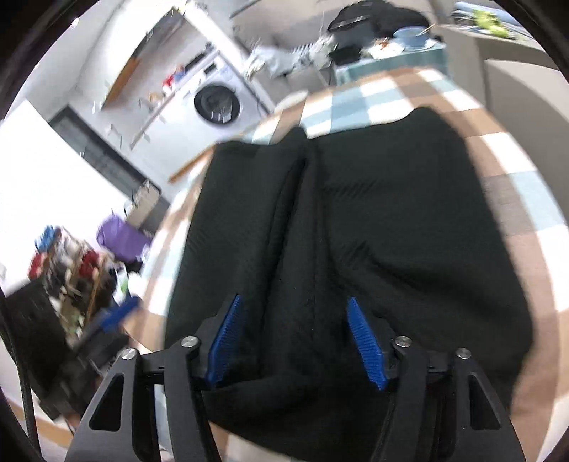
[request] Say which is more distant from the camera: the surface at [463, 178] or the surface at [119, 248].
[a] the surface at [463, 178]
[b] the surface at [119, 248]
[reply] b
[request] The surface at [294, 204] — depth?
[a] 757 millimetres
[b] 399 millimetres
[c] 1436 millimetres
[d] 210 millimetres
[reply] d
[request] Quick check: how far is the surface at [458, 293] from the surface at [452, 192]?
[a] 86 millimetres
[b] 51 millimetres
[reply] a
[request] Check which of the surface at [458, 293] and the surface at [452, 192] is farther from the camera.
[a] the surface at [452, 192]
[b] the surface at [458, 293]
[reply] a
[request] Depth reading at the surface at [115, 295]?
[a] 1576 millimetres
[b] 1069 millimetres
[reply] b
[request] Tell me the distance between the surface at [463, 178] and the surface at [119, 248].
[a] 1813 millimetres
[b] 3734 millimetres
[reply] a
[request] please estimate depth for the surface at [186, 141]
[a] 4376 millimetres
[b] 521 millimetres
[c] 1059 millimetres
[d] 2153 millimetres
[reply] d
